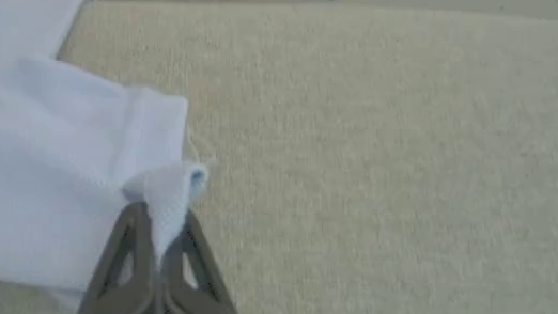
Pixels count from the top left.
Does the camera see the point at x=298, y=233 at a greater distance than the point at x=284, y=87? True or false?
false
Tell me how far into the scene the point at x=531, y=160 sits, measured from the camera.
approx. 0.257m
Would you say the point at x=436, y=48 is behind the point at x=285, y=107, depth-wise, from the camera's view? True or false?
true
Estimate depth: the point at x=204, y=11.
approx. 0.276m
